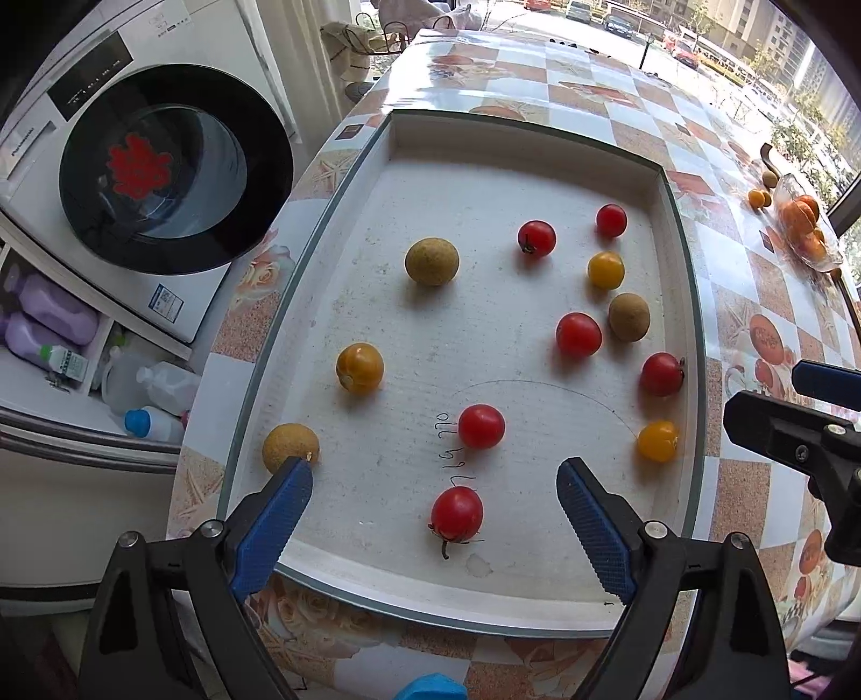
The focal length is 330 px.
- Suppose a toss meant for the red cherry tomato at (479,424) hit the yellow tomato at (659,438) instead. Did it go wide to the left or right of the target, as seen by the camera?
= right
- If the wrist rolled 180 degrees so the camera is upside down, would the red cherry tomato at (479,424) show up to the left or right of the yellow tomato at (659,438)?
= right
